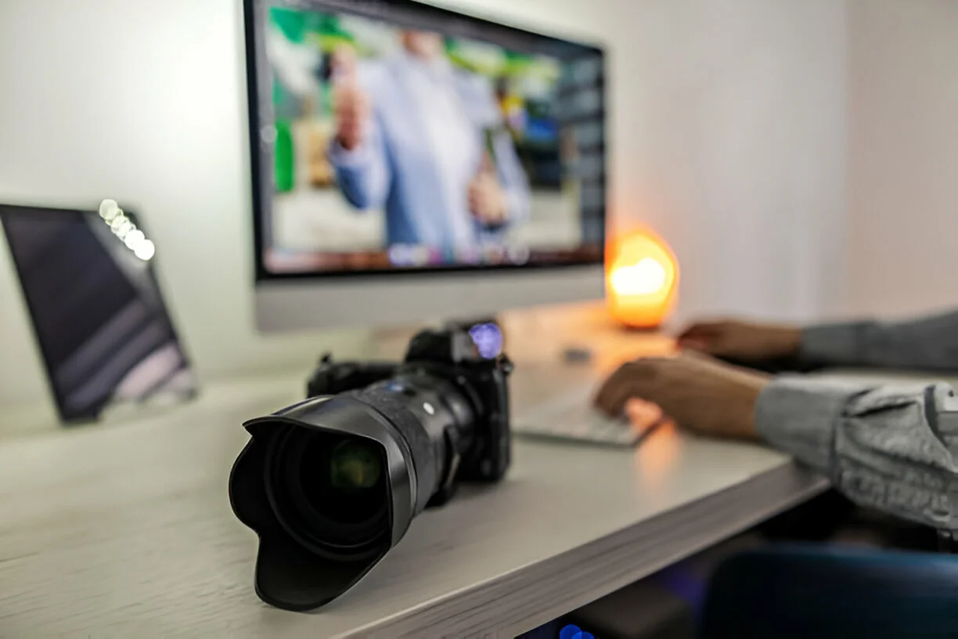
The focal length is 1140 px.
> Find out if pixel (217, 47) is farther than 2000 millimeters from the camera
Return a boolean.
False
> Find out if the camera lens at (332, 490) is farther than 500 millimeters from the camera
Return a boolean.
True
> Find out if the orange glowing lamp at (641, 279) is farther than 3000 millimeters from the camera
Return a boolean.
False
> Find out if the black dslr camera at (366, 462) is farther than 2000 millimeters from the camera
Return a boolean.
False
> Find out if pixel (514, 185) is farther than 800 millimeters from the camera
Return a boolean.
True
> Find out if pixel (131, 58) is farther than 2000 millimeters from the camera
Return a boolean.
False
